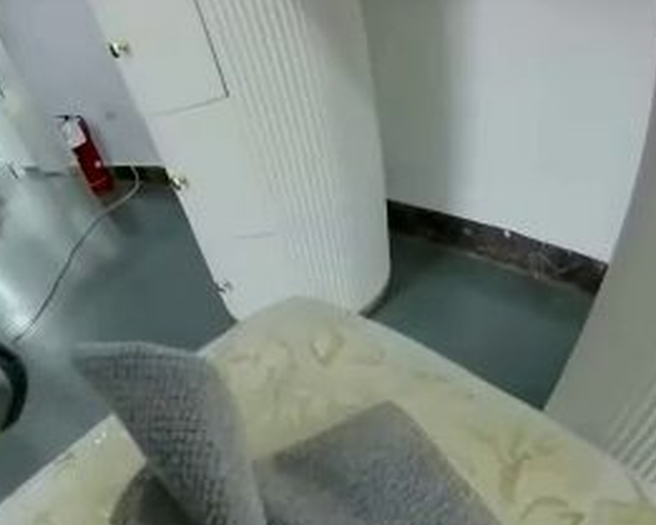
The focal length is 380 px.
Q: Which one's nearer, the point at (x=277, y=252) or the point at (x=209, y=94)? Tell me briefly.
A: The point at (x=209, y=94) is the nearer one.
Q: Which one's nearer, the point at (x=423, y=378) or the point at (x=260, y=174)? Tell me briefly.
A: The point at (x=423, y=378) is the nearer one.
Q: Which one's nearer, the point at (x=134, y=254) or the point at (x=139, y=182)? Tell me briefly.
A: The point at (x=134, y=254) is the nearer one.
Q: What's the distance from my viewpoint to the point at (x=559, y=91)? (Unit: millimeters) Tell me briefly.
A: The camera is 661 mm from the point at (x=559, y=91).
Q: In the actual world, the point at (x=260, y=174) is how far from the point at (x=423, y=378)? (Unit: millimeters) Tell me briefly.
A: Around 497 mm, point to point.
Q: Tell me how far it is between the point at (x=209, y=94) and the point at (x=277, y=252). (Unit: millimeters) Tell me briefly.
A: Just about 281 mm.
